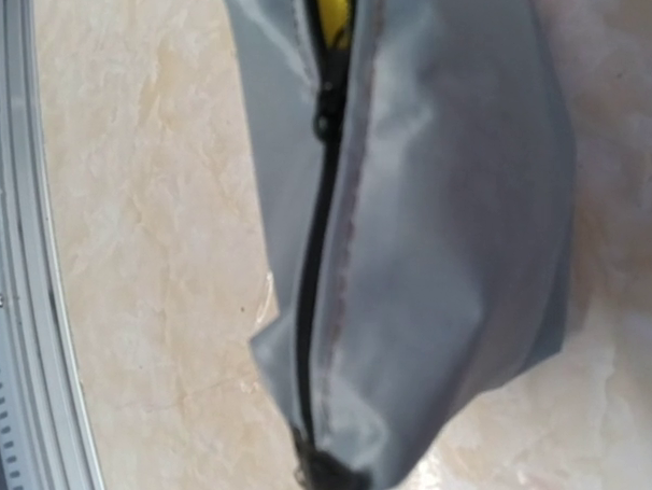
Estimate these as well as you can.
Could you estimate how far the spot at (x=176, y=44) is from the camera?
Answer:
282 millimetres.
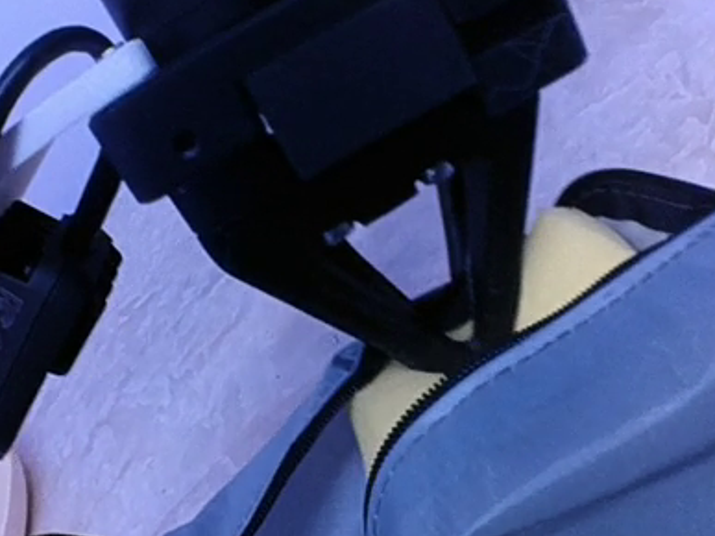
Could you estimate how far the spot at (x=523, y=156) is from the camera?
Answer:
119 millimetres.
